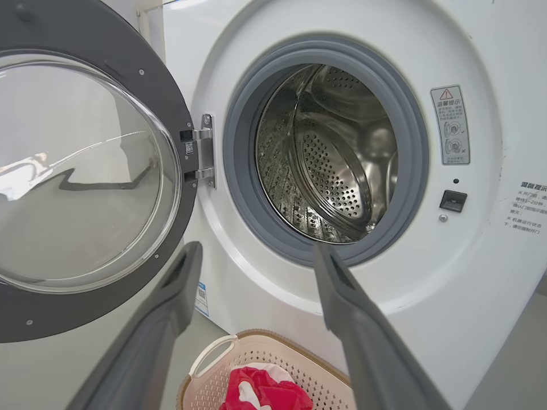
the basket near (226, 348) / the spot at pixel (371, 126) distance ... 62.1 cm
the basket near (226, 348) z-depth ... 52.7 cm
the spot at pixel (96, 182) camera depth ... 42.2 cm
the spot at pixel (203, 52) camera distance ... 48.8 cm
camera proximity the spot at pixel (172, 383) vs the spot at pixel (179, 396) ... the spot at pixel (179, 396)
